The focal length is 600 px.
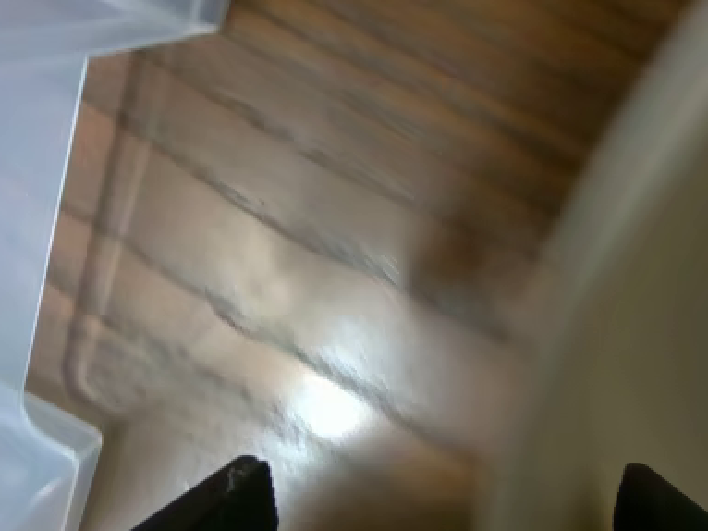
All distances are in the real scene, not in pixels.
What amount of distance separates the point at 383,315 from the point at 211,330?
0.041 m

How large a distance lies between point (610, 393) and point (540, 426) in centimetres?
1.6

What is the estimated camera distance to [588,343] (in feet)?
0.361

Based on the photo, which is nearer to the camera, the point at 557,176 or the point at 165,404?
the point at 557,176

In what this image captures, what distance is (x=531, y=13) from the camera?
0.313 ft

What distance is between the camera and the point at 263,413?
0.142 meters

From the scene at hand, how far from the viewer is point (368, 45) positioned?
0.106m

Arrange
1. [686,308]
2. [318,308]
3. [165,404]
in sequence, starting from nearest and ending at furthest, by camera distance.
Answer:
[686,308] < [318,308] < [165,404]

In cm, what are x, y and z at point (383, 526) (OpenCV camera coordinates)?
(0.7, 6.3, 14.2)

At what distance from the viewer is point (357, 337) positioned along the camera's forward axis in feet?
0.416

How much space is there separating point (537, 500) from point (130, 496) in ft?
0.352

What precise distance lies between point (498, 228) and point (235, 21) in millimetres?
60

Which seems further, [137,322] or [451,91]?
[137,322]

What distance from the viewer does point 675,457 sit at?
0.367ft

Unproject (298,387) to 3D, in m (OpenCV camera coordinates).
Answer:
(-0.012, 0.027, 0.136)

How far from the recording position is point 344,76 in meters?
0.110

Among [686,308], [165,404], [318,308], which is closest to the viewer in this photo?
[686,308]

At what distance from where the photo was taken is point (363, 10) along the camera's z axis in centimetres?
10.5

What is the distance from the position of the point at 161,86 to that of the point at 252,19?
2.3 cm

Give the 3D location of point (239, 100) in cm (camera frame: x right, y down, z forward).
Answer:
(-2.1, -3.1, 11.8)

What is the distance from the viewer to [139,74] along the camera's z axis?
123 millimetres

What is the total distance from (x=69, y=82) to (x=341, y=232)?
0.061 metres
